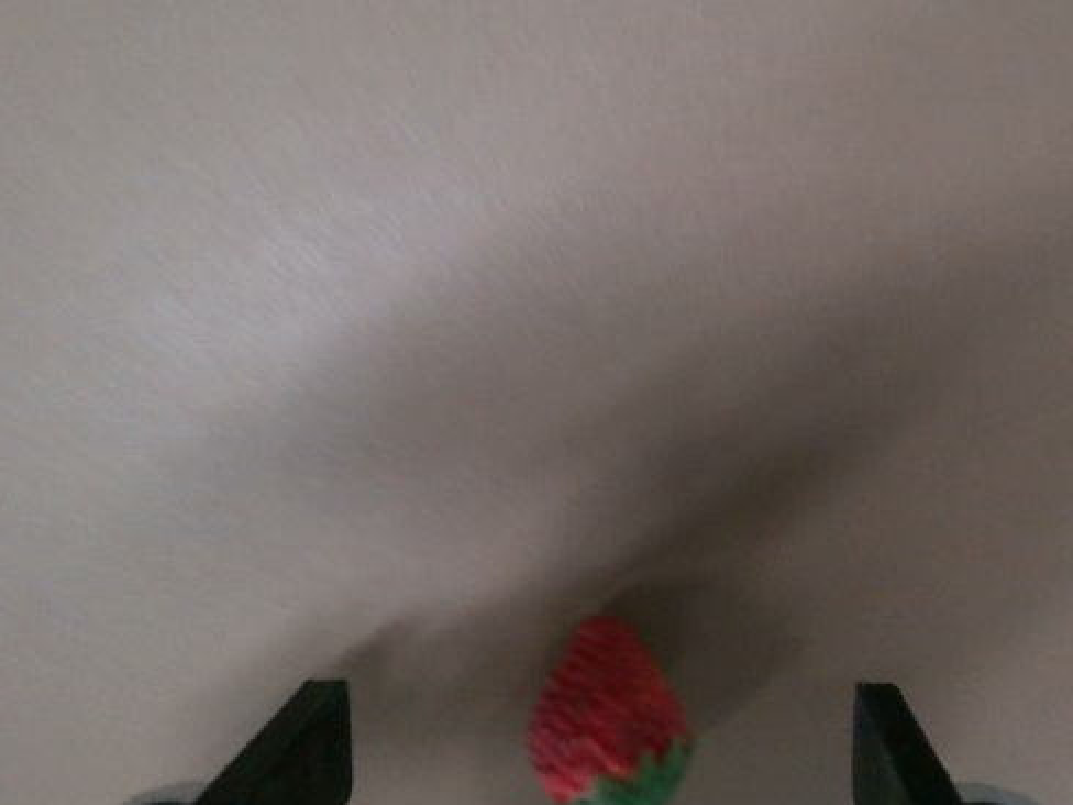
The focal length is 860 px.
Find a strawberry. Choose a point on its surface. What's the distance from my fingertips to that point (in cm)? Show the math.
Where the fingertips would meet: at (604, 701), depth ≈ 16.4 cm
Strawberry: at (610, 737), depth ≈ 15.8 cm
Ahead = object depth - fingertip depth = 15.8 - 16.4 = -0.6 cm
Right of the fingertips ≈ 0.1 cm
Down from the fingertips ≈ 0.5 cm
Straight-line distance = √(ahead² + right² + down²) = √((-0.6)² + 0.1² + 0.5²) = 0.8 cm
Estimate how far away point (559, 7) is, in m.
0.17
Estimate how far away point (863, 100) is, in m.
0.18
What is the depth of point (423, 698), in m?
0.17
